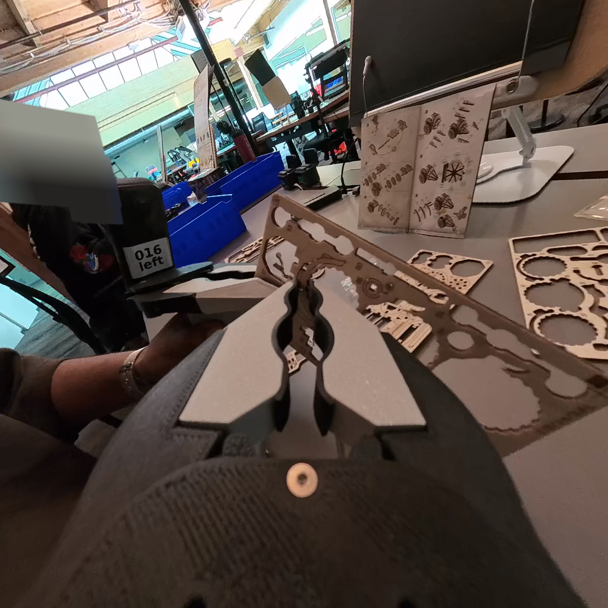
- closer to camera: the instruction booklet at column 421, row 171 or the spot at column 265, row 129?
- The instruction booklet at column 421, row 171.
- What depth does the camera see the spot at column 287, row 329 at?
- 10.5 cm.
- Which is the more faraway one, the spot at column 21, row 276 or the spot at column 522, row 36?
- The spot at column 21, row 276.
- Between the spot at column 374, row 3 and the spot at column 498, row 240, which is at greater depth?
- The spot at column 374, row 3.
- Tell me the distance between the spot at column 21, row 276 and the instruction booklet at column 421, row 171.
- 701.1 cm.
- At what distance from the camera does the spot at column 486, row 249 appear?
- 30.9 cm.
